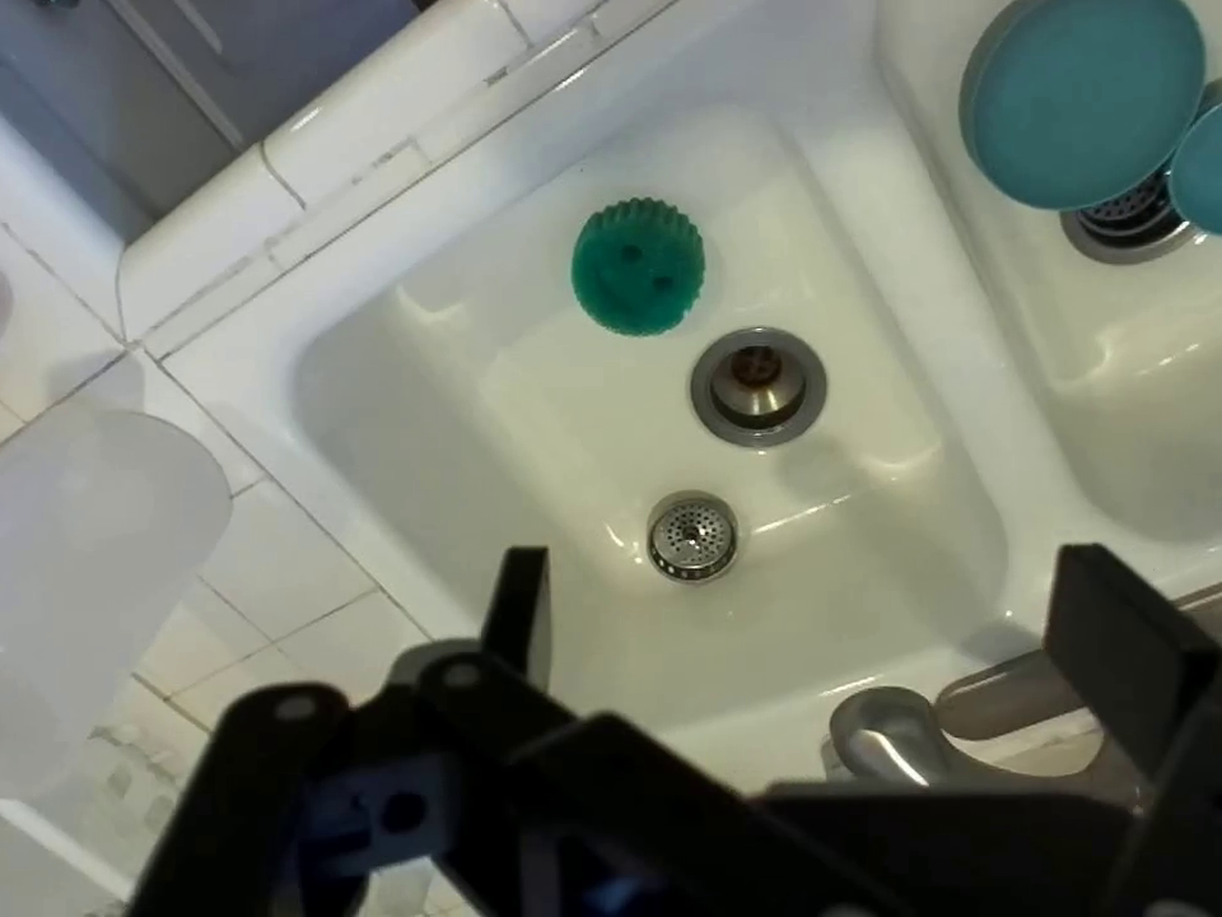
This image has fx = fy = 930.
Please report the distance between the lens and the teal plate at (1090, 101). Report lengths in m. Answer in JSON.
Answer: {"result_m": 0.610}
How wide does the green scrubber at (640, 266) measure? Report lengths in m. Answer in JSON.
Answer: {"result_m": 0.100}
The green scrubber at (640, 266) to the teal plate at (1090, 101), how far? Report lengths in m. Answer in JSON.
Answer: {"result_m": 0.316}
